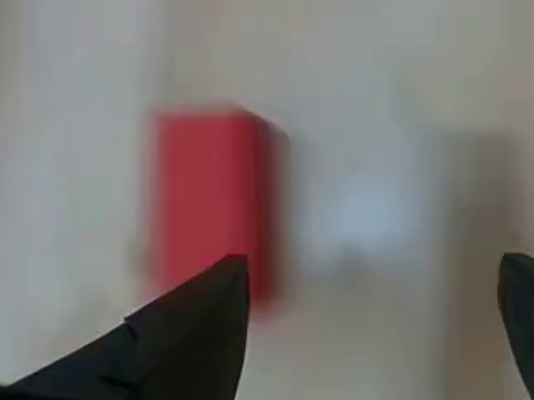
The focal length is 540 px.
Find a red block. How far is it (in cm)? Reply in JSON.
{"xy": [213, 208], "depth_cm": 15.2}
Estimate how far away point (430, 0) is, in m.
0.17
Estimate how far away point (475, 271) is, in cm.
16.5
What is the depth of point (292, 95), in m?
0.18
